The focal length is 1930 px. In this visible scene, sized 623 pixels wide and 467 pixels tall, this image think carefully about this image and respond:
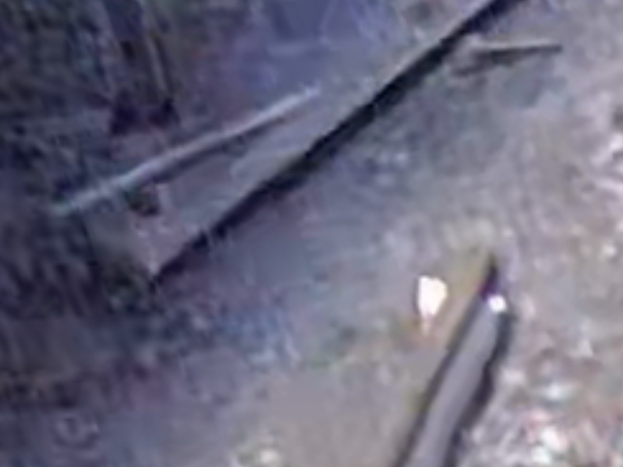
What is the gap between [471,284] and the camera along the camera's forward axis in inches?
25.09

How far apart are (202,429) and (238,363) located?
29 mm

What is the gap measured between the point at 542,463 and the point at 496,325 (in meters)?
0.06

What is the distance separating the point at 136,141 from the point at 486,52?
5.41 inches

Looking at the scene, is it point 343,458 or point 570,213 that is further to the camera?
point 570,213

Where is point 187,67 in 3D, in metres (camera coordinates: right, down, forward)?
(-0.044, -0.059, 0.703)

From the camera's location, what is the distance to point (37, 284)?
0.64m

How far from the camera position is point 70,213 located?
65.9 cm

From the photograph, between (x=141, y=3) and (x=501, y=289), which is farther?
(x=141, y=3)

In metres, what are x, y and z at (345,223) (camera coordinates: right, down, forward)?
(0.012, -0.003, 0.664)

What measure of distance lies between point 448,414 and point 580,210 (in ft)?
0.34

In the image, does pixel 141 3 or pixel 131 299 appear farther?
pixel 141 3

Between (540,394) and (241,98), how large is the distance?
0.17m

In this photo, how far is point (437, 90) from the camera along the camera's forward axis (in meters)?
0.71

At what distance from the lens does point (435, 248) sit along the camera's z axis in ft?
2.15

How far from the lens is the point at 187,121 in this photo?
696 millimetres

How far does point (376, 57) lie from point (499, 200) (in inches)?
3.21

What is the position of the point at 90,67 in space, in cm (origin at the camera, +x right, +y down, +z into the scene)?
(-7.8, -5.9, 69.9)

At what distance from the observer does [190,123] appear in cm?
69.6

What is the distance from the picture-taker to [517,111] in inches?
27.75

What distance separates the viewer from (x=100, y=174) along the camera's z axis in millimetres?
673
